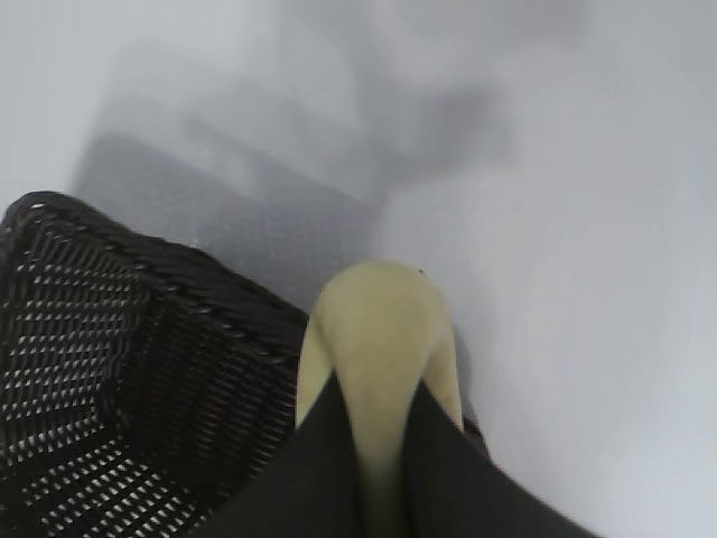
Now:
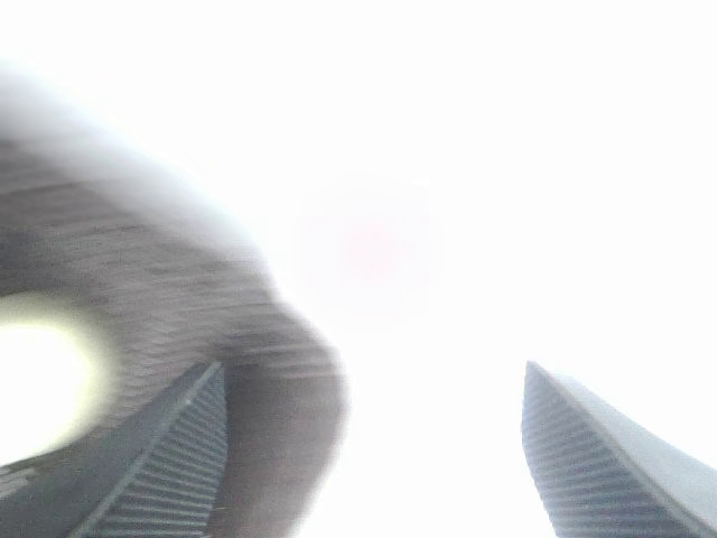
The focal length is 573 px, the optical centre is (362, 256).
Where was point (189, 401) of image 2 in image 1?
on the gripper
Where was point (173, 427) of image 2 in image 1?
on the gripper
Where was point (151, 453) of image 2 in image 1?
on the gripper
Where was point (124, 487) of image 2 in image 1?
on the gripper
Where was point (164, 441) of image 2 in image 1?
on the gripper
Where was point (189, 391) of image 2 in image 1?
on the gripper
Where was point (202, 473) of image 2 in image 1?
on the gripper
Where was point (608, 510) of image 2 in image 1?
on the gripper
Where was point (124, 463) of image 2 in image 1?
on the gripper
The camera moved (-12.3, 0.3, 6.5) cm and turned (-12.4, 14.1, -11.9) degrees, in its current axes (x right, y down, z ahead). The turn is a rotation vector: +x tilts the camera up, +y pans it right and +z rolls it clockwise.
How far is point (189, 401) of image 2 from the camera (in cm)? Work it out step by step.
Match in image 1: it moves with the camera, so can't triangulate
Depth by eye ≈ 10.0 cm
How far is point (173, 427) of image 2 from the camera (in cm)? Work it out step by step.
Match in image 1: it moves with the camera, so can't triangulate
Depth by eye ≈ 9.3 cm
